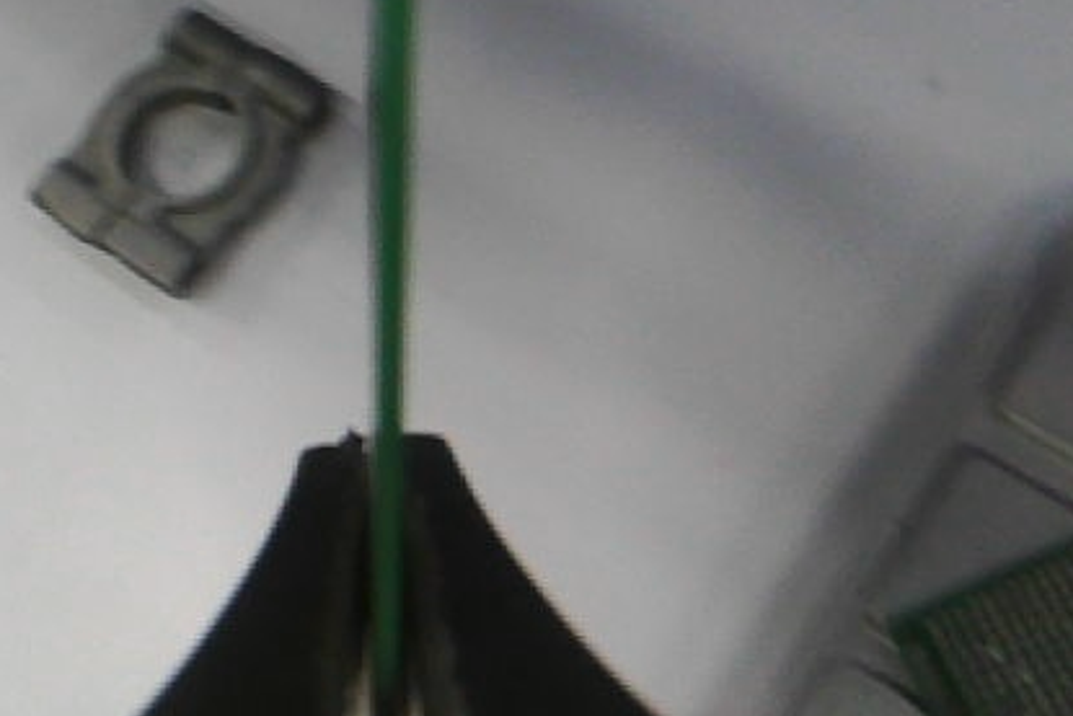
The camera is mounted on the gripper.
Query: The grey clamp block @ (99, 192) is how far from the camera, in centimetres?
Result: about 24.9 cm
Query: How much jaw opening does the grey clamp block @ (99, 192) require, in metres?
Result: about 0.051 m
